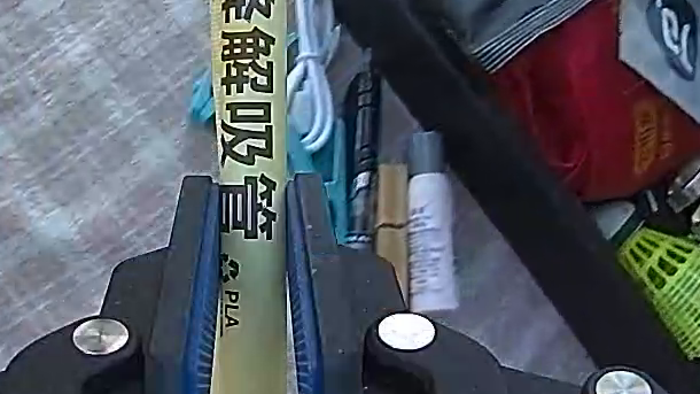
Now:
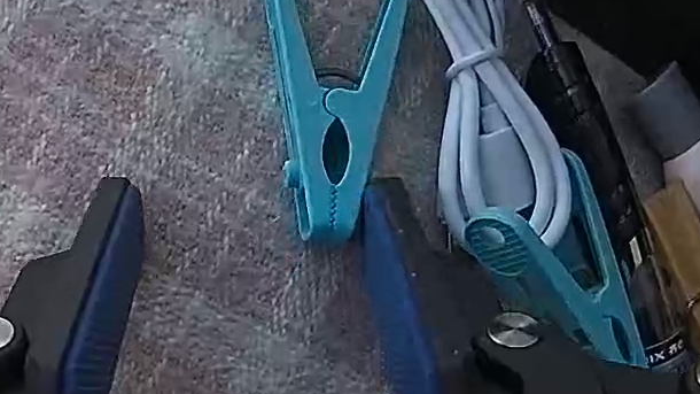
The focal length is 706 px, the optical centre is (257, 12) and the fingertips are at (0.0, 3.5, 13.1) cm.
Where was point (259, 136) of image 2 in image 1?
[199, 56]
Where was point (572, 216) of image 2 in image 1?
[327, 144]
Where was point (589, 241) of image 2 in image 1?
[332, 159]
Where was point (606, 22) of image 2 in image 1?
[401, 87]
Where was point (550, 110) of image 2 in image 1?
[348, 100]
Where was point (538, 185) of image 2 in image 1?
[315, 122]
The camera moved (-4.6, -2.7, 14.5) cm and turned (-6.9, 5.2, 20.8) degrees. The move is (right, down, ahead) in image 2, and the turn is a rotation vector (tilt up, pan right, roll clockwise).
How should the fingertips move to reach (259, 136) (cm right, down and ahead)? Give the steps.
In image 1: (199, 56)
Lens distortion: small
Corrected for the turn = (199, 56) rotated by (6.9, -5.2, -20.8) degrees = (140, 2)
Shift in y = 2 − 136 = -134 px
Pixels from centre = 2 − 12 = -10 px
Depth = (focal length × move down − pixels from centre × move ahead) / shift = (706 × (-2.7) − (-10) × 14.5) / (-134) = (-1906.2 − (-145)) / (-134) = -1761.2 / (-134) = 13.1 cm
Right of the camera = (x − centre x) × depth / focal length = (259 − 257) × 13.1 / 706 = 0.0 cm
Down from the camera = (y − centre y) × depth / focal length = (136 − 12) × 13.1 / 706 = 2.3 cm
From the fingertips = (right, down, depth) − fingertips = (0.0, 2.3, 13.1) − (0.0, 3.5, 13.1) = (0.0, -1.2, 0.0) cm
Would closing now pinch that exact spot? maybe
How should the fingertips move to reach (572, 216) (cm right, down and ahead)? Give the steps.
In image 1: (327, 144)
Lens distortion: too large to triangulate
Depth ≈ 11.9 cm
Right of the camera ≈ 5.9 cm
Down from the camera ≈ 3.8 cm
From the fingertips = (right, down, depth) − fingertips = (5.9, 3.8, 11.9) − (0.0, 3.5, 13.1) = (5.9, 0.3, -1.2) cm
Would closing now pinch that exact spot? no
